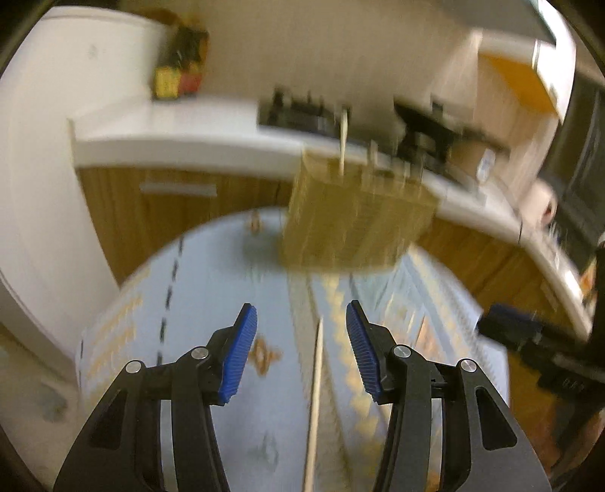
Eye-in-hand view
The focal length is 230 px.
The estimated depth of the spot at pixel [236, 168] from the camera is 33 cm.
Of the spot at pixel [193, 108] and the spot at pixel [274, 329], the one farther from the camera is the spot at pixel [193, 108].
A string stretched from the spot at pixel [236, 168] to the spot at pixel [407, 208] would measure 25 cm.
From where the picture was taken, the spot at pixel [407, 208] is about 25 cm away.
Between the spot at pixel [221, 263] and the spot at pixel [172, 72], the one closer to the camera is the spot at pixel [221, 263].
